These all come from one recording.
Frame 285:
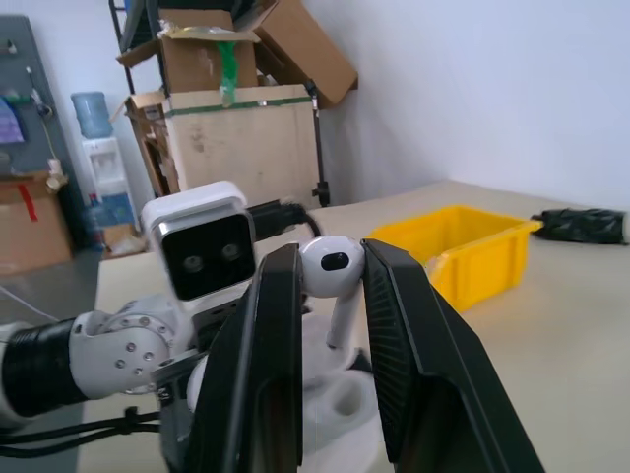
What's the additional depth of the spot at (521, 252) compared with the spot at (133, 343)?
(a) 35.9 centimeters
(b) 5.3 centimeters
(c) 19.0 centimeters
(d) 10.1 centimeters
c

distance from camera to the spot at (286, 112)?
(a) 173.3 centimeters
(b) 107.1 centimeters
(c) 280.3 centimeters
b

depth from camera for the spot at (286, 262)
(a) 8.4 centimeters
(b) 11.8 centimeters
a

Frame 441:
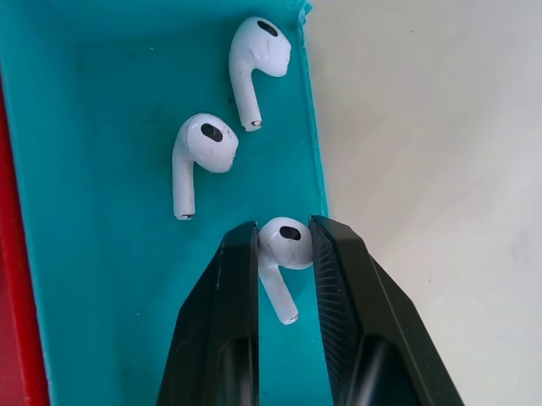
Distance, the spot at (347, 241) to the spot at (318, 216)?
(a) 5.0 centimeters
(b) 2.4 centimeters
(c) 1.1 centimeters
b

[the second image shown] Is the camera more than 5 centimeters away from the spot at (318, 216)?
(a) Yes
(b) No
a

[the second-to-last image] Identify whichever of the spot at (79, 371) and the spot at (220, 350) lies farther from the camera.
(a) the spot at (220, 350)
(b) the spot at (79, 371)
b

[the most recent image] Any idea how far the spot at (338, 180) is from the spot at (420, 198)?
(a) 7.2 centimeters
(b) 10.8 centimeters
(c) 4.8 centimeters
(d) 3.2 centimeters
d

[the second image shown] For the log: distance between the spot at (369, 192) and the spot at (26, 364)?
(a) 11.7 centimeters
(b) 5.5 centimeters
a

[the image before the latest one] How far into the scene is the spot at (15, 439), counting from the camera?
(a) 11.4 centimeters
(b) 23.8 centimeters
b

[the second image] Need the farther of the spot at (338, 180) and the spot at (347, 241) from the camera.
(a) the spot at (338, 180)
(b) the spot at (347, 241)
a

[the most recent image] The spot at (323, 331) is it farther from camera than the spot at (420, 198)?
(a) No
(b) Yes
a

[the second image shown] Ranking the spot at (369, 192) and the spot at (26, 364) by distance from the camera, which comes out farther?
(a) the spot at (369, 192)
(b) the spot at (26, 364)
a

